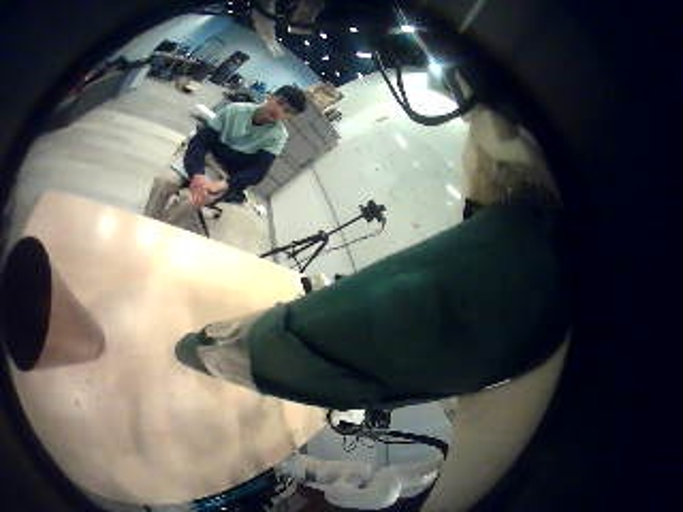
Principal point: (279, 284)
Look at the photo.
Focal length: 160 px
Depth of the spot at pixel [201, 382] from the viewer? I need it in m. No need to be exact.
The spot at pixel [201, 382] sits about 0.32 metres away.
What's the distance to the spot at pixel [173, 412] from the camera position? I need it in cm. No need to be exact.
Roughly 25 centimetres from the viewpoint.
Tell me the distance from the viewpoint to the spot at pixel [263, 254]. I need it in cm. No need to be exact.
Around 115 centimetres.
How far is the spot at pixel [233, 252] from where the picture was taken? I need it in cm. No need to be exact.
Estimated at 56 centimetres.
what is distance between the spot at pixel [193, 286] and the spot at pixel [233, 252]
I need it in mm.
Looks like 208 millimetres.
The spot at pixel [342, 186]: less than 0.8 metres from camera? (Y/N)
N
